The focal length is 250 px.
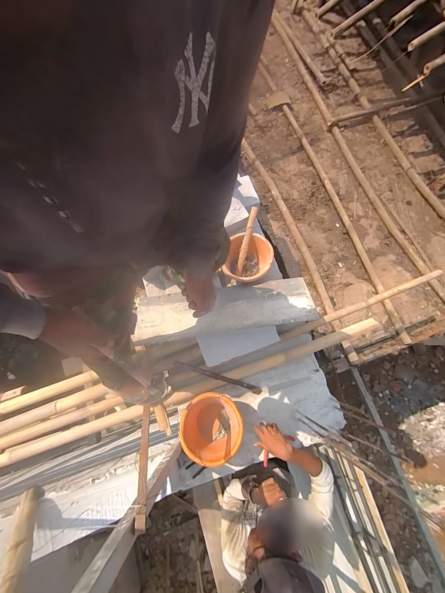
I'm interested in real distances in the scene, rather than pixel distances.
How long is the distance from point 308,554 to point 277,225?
185.0 cm

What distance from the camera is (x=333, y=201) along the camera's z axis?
2080mm

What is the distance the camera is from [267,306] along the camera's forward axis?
111.1 cm

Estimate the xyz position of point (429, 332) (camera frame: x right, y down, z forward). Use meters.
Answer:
(1.457, 0.255, 1.754)

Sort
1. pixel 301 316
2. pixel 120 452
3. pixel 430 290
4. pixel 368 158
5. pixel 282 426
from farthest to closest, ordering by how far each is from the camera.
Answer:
1. pixel 368 158
2. pixel 430 290
3. pixel 120 452
4. pixel 282 426
5. pixel 301 316

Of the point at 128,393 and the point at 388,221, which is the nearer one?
the point at 128,393

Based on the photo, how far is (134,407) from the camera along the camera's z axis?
253.5 cm

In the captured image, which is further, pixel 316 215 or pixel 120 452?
pixel 316 215

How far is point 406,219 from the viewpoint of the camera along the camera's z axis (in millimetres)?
2057

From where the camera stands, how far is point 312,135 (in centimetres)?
233.3

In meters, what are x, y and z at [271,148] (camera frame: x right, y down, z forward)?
(0.452, -1.368, 2.291)

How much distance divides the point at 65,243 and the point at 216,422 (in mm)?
1102

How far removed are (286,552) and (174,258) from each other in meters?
0.984

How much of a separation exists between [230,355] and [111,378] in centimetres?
50.3

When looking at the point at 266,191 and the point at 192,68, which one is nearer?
the point at 192,68

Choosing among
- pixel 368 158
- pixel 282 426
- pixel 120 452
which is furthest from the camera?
pixel 368 158

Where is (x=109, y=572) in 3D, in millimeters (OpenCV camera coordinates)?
(-184, 449, 405)

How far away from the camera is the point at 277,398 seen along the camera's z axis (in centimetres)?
119.2

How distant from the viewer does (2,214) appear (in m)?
0.201

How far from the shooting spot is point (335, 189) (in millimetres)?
2127

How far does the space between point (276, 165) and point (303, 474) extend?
2497 mm

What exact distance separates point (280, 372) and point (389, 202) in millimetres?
1828

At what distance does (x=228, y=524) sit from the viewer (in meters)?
1.011
